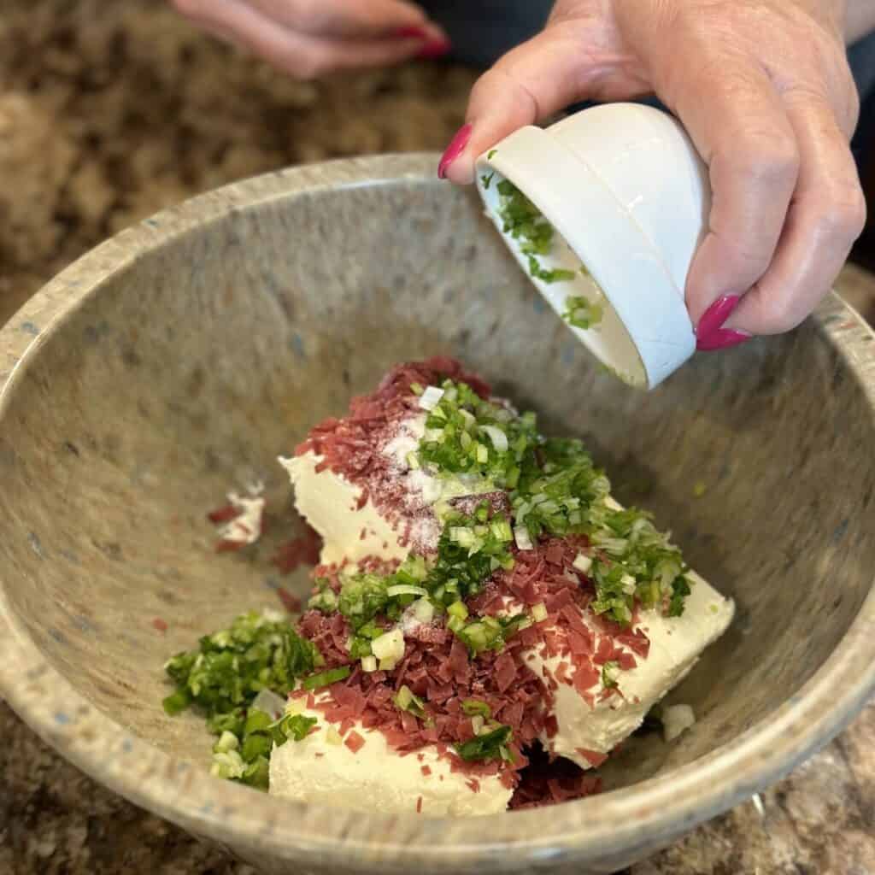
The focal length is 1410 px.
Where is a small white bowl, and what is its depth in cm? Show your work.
Pixel: (613, 226)
Edges: (572, 116), (666, 376)
Apparent span = sqrt((666 - 572)^2 + (376 - 116)^2) = 276 px
True span: about 7.0 cm
Depth = focal length * true span / apparent span = 1410 * 7.0 / 276 = 35.8 cm
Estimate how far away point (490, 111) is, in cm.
39.9
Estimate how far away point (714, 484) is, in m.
0.414
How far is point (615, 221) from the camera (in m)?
0.350
